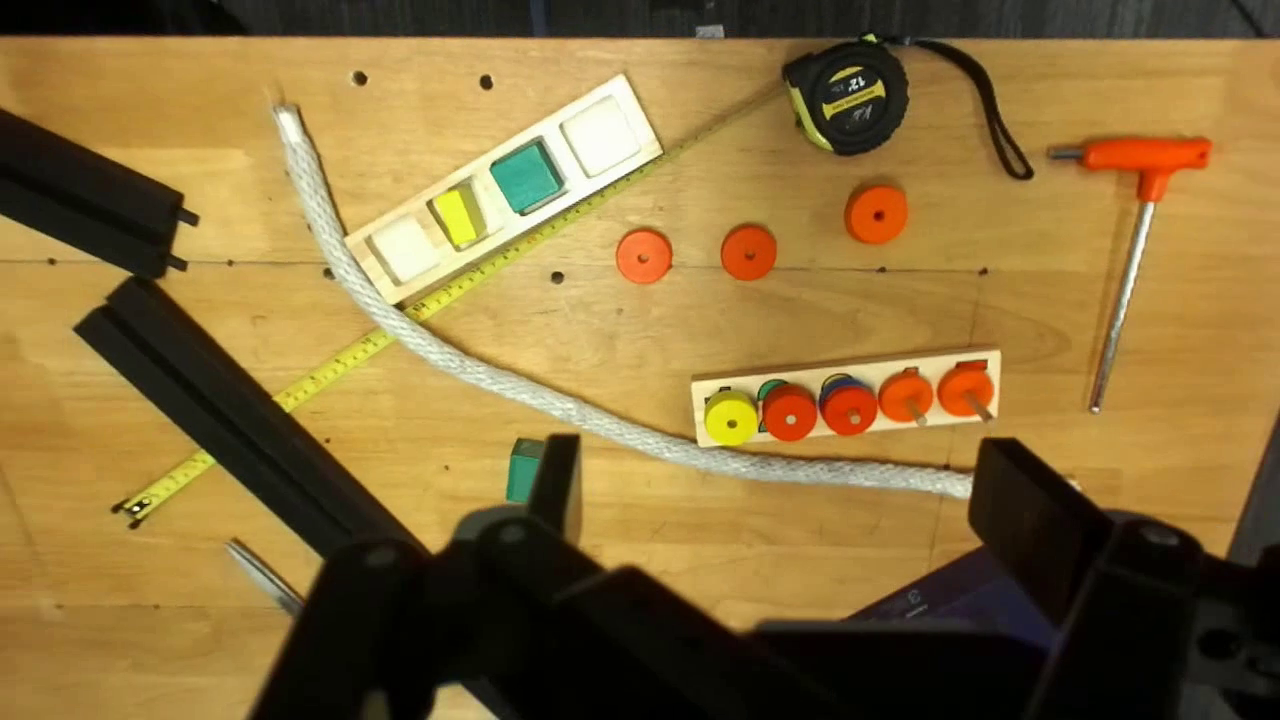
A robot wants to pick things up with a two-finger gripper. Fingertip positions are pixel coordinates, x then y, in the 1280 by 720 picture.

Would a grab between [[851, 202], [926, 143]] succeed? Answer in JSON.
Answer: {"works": false, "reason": "finger_hits_object"}

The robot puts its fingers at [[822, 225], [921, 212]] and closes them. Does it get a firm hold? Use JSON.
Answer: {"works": true}

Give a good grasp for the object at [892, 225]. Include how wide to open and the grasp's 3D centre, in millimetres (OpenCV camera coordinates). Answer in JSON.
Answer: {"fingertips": [[841, 248], [903, 172]], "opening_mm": 60, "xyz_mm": [148, -100, 476]}

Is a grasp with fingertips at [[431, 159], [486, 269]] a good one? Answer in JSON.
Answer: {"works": true}

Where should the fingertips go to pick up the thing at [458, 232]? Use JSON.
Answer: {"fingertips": [[433, 225], [491, 203]]}

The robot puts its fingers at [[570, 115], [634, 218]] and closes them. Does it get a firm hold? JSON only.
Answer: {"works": false, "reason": "misses"}

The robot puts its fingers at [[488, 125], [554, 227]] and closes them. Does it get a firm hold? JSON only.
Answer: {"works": true}

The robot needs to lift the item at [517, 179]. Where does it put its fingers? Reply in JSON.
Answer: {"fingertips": [[486, 199], [566, 152]]}

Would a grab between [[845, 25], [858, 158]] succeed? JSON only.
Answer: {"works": true}

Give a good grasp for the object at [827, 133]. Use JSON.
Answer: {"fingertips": [[824, 166], [866, 15]]}

